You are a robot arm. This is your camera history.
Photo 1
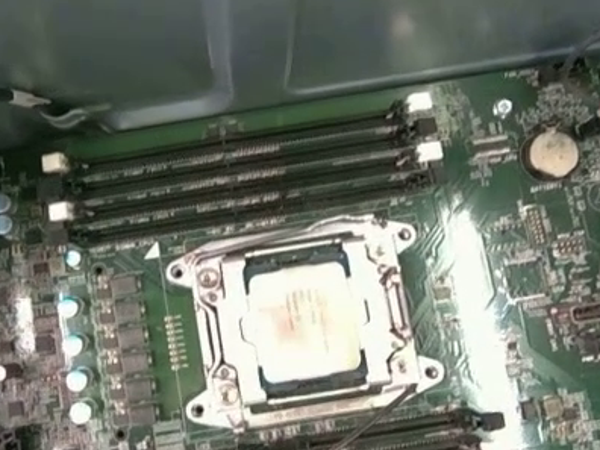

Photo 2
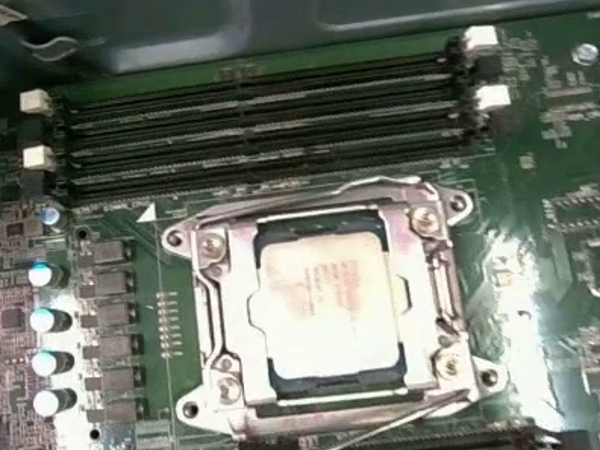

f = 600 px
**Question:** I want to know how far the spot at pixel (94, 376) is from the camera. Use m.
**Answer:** Somewhere near 0.188 m.

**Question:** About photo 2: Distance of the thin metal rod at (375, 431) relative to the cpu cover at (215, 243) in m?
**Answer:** ~0.077 m

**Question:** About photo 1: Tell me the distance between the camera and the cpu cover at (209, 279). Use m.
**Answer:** Around 0.239 m.

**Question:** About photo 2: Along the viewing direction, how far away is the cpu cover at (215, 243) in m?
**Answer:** The camera is 0.194 m from the cpu cover at (215, 243).

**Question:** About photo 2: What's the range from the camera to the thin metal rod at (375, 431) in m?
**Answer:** 0.188 m or so.

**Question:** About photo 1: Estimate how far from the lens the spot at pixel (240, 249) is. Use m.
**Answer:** Roughly 0.242 m.

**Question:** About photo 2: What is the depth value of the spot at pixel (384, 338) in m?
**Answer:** Close to 0.188 m.

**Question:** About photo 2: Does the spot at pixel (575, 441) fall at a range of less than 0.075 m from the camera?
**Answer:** No

